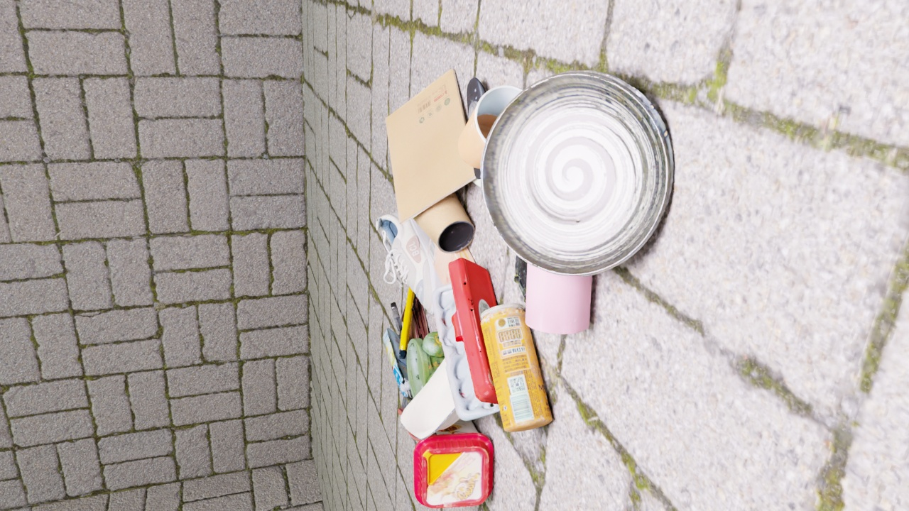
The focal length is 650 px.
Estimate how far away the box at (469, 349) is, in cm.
87.9
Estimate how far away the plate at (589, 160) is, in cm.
57.7
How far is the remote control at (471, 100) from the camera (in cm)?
87.5
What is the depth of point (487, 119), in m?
0.74
